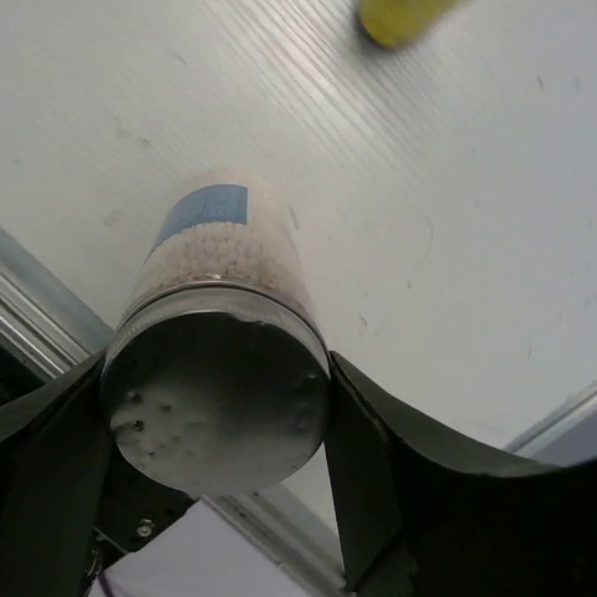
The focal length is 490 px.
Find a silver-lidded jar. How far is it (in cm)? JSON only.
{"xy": [214, 388], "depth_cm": 11.7}
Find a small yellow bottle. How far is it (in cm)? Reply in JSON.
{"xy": [394, 24], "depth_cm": 23.7}
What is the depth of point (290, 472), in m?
0.129
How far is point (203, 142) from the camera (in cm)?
29.6
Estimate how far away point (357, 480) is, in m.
0.102
